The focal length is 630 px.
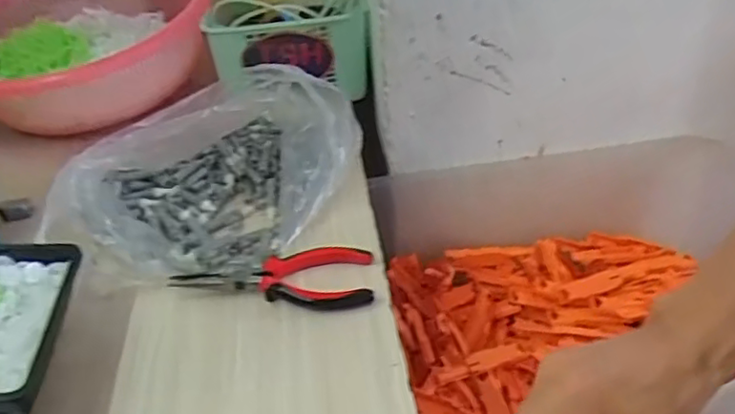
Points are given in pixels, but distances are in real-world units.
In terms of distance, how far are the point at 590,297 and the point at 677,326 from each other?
43.7 centimetres

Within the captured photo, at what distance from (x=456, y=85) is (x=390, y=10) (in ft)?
0.381

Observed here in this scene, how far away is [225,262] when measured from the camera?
523mm

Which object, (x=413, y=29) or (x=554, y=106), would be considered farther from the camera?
(x=554, y=106)

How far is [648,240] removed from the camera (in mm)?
814

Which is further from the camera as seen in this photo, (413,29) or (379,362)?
(413,29)

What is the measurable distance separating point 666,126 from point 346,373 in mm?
522

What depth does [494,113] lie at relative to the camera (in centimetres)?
71.4

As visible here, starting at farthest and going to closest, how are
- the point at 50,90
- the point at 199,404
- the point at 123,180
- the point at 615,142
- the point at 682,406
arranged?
the point at 615,142 > the point at 50,90 > the point at 123,180 > the point at 199,404 > the point at 682,406

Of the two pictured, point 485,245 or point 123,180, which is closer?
point 123,180

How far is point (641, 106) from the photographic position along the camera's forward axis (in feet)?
2.404

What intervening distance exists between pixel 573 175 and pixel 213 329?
0.487 meters

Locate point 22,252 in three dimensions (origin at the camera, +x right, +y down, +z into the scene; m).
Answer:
(-0.259, 0.034, 0.474)

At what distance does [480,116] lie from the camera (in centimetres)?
71.3

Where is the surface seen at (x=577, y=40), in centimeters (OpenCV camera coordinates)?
(22.6, -17.9, 67.6)

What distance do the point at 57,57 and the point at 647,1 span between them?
0.680 m

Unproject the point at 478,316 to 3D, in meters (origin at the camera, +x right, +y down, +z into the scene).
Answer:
(0.138, 0.135, 0.781)

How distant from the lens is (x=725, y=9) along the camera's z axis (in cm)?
67.4

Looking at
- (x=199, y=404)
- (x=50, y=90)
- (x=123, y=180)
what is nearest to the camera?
(x=199, y=404)

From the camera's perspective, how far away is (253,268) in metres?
0.513

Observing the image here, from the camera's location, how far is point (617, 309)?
0.762 metres

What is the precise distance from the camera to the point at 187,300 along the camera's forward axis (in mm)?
500

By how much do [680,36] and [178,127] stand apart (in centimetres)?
53.6
